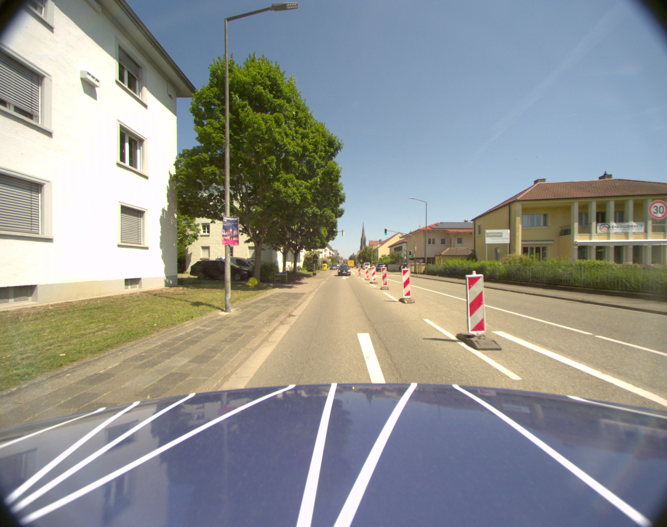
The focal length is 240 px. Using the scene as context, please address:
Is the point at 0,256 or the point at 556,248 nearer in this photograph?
the point at 0,256

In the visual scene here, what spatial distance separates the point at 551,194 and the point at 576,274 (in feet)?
45.6

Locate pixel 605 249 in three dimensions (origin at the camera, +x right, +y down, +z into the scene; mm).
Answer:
(22575, -1153, 19501)

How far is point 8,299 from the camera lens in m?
6.02

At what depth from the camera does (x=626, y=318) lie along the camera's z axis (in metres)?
6.48

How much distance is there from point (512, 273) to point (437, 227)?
24.1 metres

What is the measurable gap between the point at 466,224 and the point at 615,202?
64.9 feet

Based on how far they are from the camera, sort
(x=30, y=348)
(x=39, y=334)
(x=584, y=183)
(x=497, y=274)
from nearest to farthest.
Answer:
(x=30, y=348) → (x=39, y=334) → (x=497, y=274) → (x=584, y=183)

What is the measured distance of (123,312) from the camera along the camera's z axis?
6.59 m

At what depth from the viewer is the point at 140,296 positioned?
9113 millimetres

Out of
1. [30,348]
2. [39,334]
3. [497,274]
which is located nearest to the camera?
[30,348]

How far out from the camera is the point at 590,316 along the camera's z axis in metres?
6.80

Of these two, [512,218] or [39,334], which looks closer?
[39,334]

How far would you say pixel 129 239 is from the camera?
9.46m

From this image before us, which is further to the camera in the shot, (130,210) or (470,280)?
(470,280)

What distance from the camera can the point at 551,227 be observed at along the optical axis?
844 inches

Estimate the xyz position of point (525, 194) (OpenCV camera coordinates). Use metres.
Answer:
(17.48, -6.28, 21.46)

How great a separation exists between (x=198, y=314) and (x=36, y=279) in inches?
170

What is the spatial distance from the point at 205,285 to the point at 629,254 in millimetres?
32005

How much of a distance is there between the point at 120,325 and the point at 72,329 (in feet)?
2.46

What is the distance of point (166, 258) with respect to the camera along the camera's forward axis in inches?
443

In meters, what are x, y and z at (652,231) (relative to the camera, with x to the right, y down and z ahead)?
(27.26, -2.67, 20.09)

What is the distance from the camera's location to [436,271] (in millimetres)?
26572
